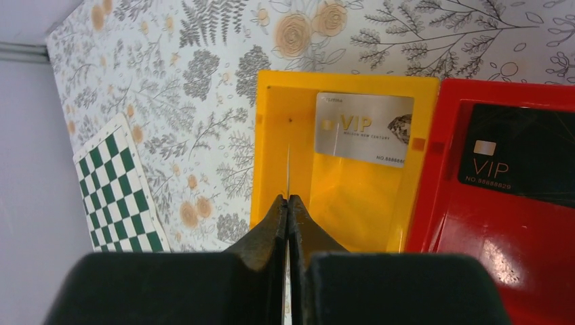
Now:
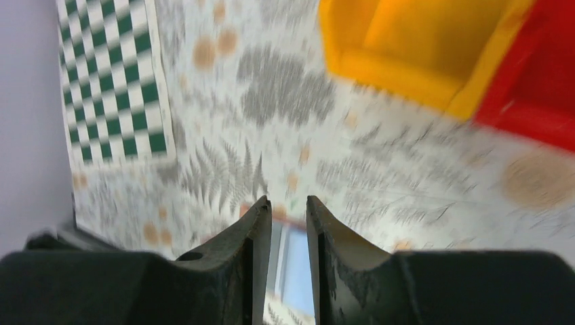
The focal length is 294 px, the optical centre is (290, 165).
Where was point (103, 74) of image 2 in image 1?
[117, 222]
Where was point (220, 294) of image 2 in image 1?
on the gripper
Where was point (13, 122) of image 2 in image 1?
[55, 267]
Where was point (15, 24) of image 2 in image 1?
[46, 185]
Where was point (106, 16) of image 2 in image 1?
[110, 177]
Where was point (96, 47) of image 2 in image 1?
[107, 200]
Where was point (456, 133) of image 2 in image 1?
hidden
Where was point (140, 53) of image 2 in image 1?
[140, 209]
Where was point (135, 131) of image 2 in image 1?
hidden
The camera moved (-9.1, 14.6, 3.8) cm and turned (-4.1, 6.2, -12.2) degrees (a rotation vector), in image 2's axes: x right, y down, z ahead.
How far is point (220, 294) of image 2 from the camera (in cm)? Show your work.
Match in image 1: it moves with the camera, so can't triangulate
Depth by eye ≈ 5.0 cm
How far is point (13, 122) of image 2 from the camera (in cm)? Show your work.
Match in image 1: (55, 267)
Lens distortion: small
With the camera's turn undone = (55, 267) rotated by (4.1, -6.2, 12.2) degrees = (-14, 194)
Parallax in y = 194 - 122 = 72 px
Pixels from centre = 194 - 165 = 29 px
Depth = (focal length * move down - pixels from centre * move ahead) / parallax = (294 * 14.6 - 29 * 3.8) / 72 = (4292.4 - 110.2) / 72 = 4182.2 / 72 = 58.1 cm
